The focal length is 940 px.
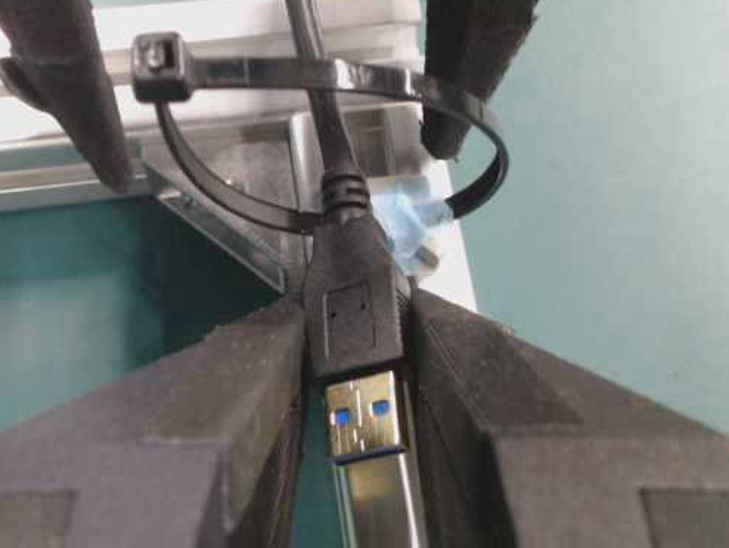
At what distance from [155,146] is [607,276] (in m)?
0.100

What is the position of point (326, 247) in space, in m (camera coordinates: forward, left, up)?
(0.140, 0.006, 0.004)

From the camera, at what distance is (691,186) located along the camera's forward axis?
217 millimetres

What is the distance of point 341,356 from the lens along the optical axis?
0.416 feet

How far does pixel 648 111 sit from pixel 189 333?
0.118 metres

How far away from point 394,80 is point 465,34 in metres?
0.012

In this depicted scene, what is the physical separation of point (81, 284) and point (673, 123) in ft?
0.458

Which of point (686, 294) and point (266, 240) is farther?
point (686, 294)

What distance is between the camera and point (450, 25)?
0.434 ft

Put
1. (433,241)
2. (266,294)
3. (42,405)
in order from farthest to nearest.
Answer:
(266,294) > (433,241) > (42,405)

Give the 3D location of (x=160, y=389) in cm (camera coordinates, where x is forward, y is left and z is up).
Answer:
(9.1, 2.0, -1.1)

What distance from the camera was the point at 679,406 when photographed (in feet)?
0.346

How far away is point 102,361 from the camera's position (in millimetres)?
133

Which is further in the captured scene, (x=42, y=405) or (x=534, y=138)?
(x=534, y=138)

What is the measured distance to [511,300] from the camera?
20.4cm

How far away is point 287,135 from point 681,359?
9.6 cm

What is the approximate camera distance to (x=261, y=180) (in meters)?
0.180

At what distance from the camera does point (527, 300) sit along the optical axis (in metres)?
0.204

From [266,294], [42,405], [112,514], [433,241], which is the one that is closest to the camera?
[112,514]

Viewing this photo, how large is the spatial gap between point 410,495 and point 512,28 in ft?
0.246

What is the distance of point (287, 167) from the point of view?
0.594ft

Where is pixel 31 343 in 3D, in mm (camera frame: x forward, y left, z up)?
(192, 69, -14)

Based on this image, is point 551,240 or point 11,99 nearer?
point 11,99
